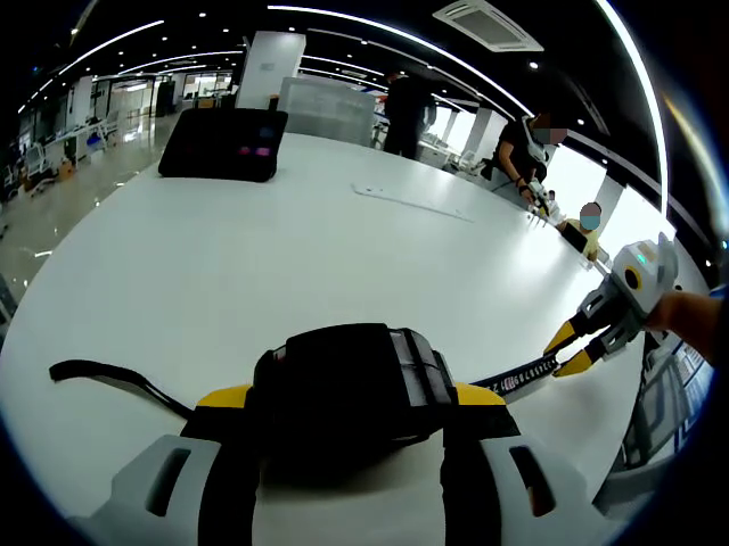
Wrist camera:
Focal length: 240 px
**Question:** Which has more distance from the camera: the table seen at x=444, y=262 or the case seen at x=347, y=387?
**Answer:** The table

**Question:** What's the camera's distance to pixel x=425, y=189?
**Answer:** About 64.0cm

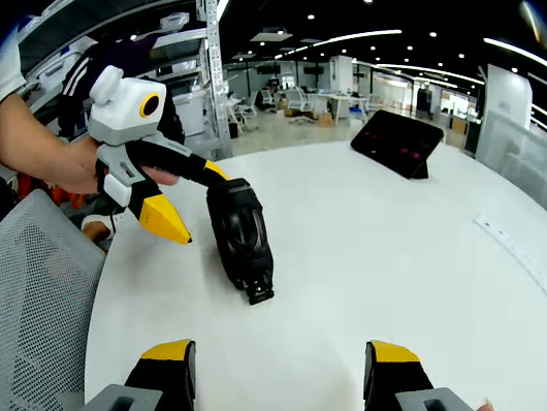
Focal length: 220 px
**Question:** Which has more distance from the camera: pixel x=135, y=270 or the tape measure seen at x=238, y=235?
**Answer:** Pixel x=135, y=270

**Question:** What's the camera's distance to pixel x=292, y=364?
**Answer:** About 12.9cm

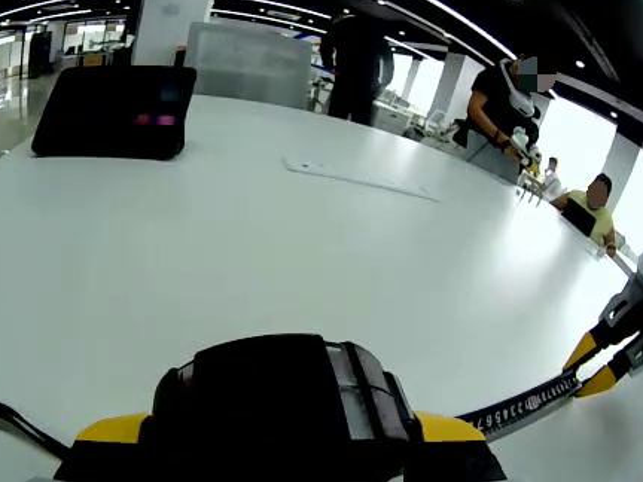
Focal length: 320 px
**Question:** Which has more distance from the camera: pixel x=67, y=305 or the case seen at x=277, y=409?
**Answer:** Pixel x=67, y=305

**Question:** What's the camera's distance to pixel x=503, y=223?
**Answer:** About 63.2cm

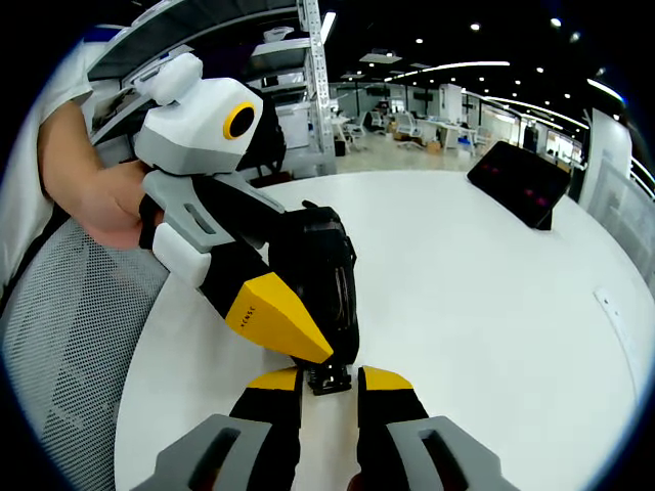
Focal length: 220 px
**Question:** Which has more distance from the camera: the small end hook seen at x=330, y=380 or pixel x=199, y=365?
**Answer:** Pixel x=199, y=365

**Question:** What's the camera's distance to pixel x=280, y=388?
**Answer:** About 8.0cm

